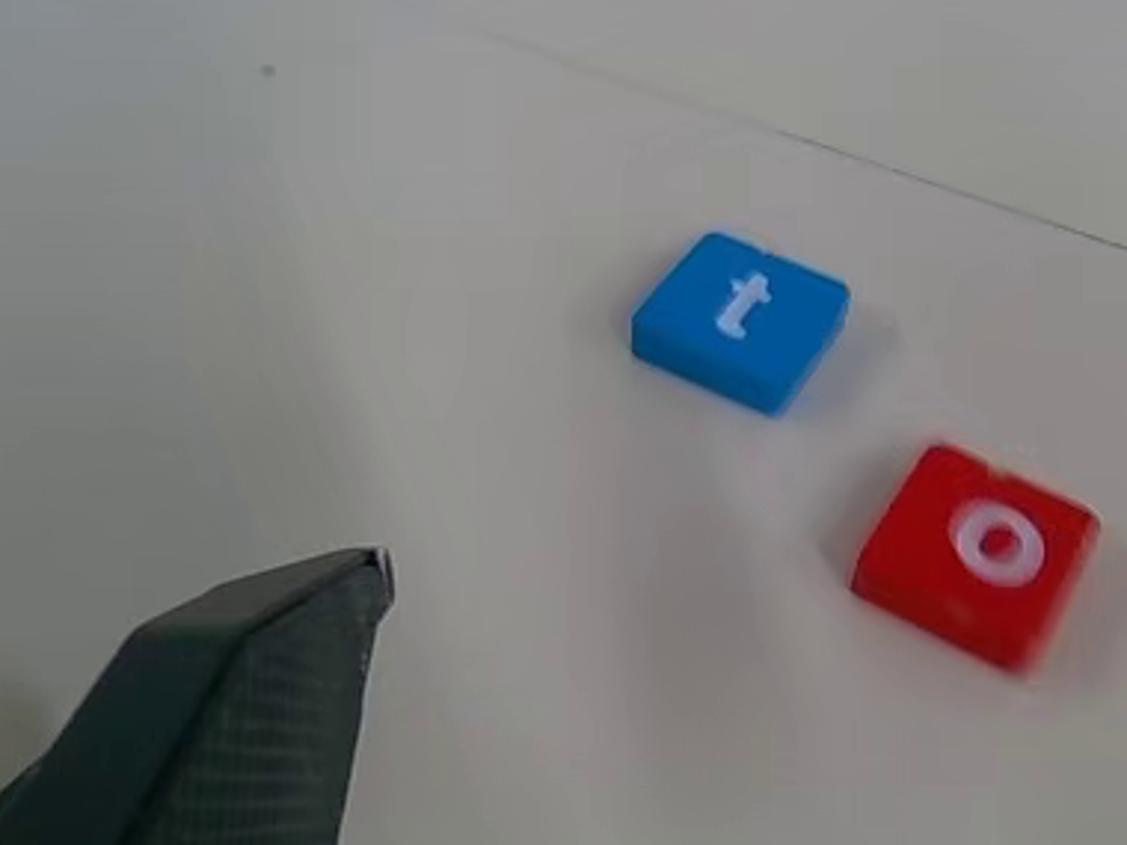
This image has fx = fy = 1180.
Q1. The red block less wide than 6 cm?
A1. yes

Q2. From where this photo was taken, how far away is the red block (centimeters)? Reply in plain English.
A2. The range from the camera to the red block is 20.0 cm.

